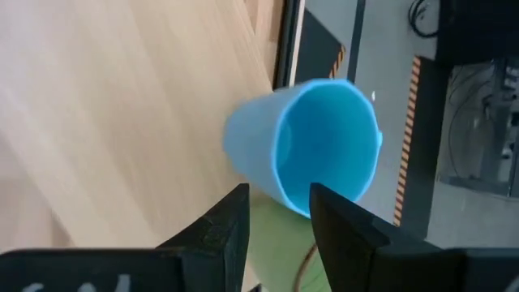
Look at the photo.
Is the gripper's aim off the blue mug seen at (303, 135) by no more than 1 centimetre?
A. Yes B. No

B

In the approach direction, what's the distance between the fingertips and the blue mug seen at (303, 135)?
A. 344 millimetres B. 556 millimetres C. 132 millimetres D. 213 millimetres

C

